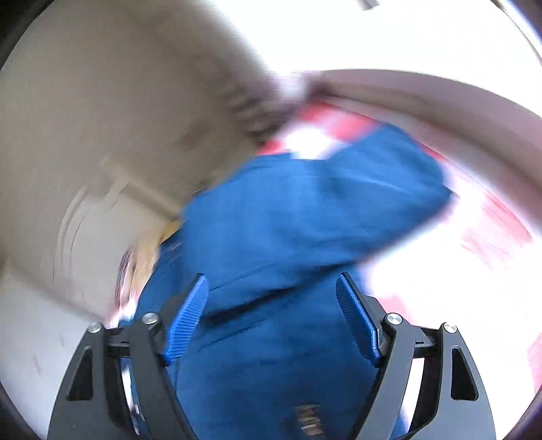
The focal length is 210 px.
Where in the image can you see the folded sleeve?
(322,210)

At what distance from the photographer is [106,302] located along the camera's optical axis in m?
1.33

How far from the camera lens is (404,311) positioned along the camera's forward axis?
10.1 cm

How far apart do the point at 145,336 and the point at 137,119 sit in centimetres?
111.7

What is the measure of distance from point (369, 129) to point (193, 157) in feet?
3.25

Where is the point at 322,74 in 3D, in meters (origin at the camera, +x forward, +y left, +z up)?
(0.250, -0.078, 0.225)

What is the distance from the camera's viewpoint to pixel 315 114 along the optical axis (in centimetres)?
29.2

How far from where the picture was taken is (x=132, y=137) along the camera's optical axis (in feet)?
2.71

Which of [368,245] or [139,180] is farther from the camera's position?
[139,180]

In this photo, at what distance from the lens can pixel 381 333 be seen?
6.3cm

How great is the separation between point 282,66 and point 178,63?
79.6 cm

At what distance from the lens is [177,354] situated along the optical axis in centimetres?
6.2

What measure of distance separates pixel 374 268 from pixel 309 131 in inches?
8.79

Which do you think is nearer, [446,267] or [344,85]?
[446,267]

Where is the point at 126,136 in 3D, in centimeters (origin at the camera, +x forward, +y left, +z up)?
(81.1, 74.8, 44.8)

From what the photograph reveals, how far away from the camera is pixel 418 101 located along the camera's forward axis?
0.14 metres

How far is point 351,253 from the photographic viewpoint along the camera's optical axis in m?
0.14

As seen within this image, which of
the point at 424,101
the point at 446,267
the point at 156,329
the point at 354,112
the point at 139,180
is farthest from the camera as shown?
the point at 139,180
